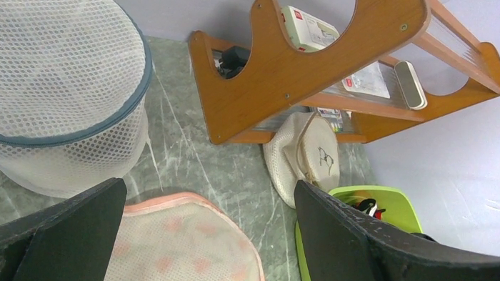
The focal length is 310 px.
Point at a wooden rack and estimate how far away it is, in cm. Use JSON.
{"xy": [281, 81], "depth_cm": 36.4}
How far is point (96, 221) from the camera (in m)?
0.115
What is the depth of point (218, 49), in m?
0.503
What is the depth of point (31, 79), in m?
0.236
